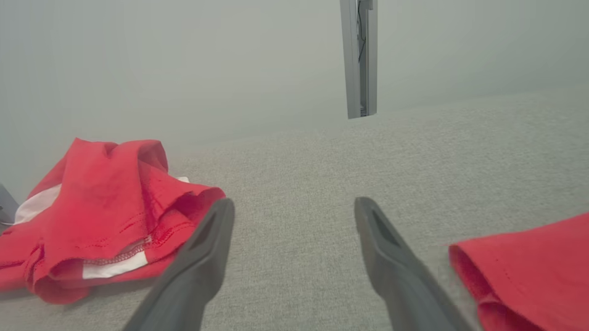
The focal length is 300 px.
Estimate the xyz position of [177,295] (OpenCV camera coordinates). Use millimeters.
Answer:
(-28, 31, 70)

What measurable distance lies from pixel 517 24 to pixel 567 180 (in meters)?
0.561

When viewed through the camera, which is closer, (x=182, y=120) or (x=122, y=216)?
(x=122, y=216)

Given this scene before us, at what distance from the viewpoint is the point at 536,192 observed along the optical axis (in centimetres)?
22.6

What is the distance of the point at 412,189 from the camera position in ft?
0.837

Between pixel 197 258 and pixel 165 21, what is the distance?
653 mm

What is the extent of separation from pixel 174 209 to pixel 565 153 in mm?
343

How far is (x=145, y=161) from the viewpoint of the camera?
0.843ft

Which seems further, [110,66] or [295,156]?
[110,66]

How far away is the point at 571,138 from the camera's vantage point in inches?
11.09

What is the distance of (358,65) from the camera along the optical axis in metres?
0.672

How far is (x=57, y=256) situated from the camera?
19.0 cm

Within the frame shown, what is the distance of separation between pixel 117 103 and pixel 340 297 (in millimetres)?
701

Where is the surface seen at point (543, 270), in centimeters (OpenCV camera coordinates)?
(13.1, 5.5, 14.9)

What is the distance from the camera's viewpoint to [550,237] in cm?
16.8

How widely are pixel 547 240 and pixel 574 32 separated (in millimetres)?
737

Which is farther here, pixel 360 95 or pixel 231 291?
pixel 360 95

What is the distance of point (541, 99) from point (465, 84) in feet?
1.115

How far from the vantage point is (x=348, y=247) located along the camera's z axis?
0.214 metres

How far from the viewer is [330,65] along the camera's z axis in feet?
2.185

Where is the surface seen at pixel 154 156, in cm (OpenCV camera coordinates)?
(-12.4, -0.8, 27.1)

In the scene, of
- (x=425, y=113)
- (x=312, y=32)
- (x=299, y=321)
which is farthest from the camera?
(x=312, y=32)

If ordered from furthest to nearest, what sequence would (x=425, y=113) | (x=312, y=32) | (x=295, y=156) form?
1. (x=312, y=32)
2. (x=425, y=113)
3. (x=295, y=156)
